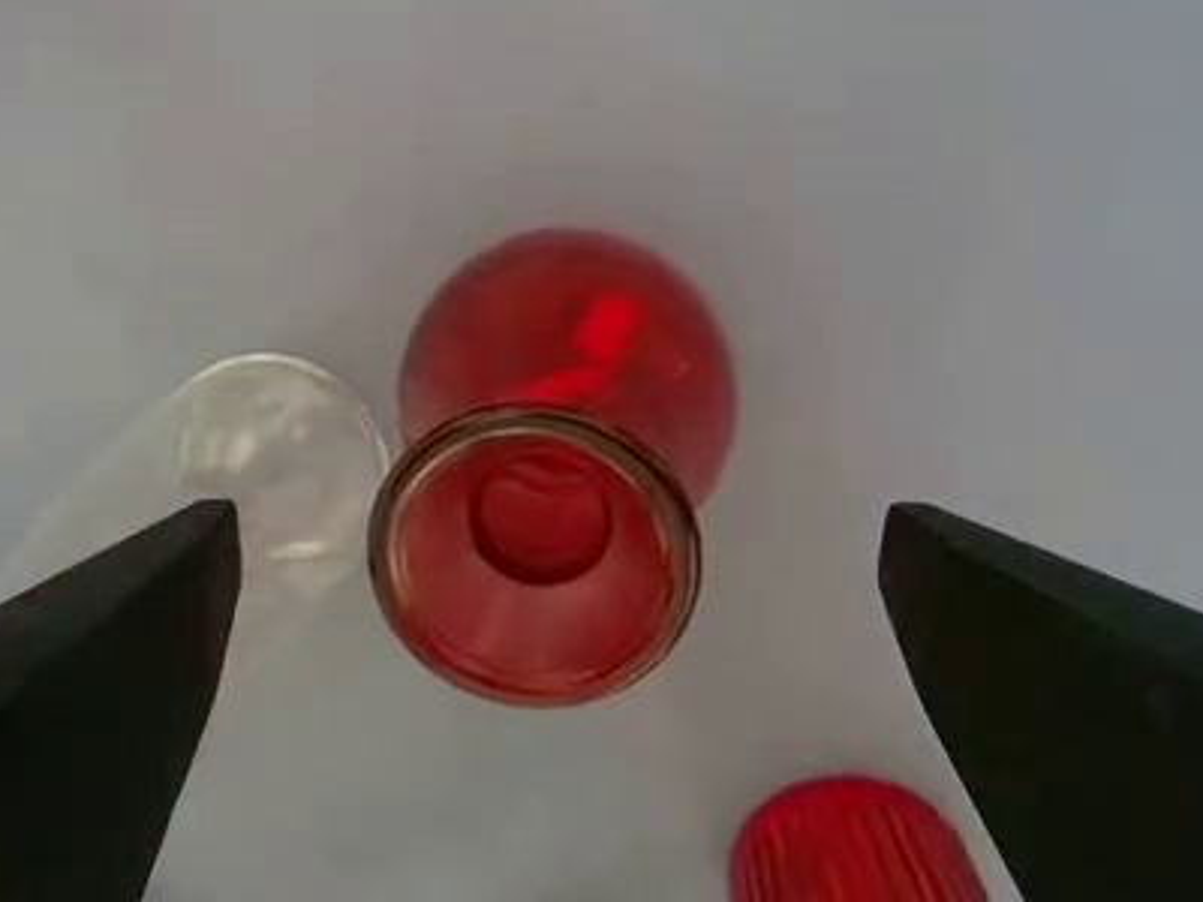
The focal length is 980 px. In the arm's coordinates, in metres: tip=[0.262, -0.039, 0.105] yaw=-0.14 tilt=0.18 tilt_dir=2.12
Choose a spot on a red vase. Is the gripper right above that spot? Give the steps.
Red vase: at (533, 326)
Spot straight below the gripper: (560, 477)
Error right in the picture ≈ -0.007 m
Error up in the picture ≈ 0.009 m
Picture right, in the arm's axes = (cos(yaw), sin(yaw)) = (cos(-0.14), sin(-0.14)) = (0.990, -0.140)
Picture up, in the arm's axes = (-sin(yaw), cos(yaw)) = (0.140, 0.990)
Move = error right · picture right + error up · picture up = -0.007 · (0.990, -0.140) + 0.009 · (0.140, 0.990) = (-0.006, 0.010) m
Goal = tip + move = (0.262, -0.039) + (-0.006, 0.010) = (0.256, -0.029) m
Length of the move = √((-0.006)² + 0.010²) = 0.012 m
Lined up (within 0.02 m)? 0.012 < 0.02, so yes
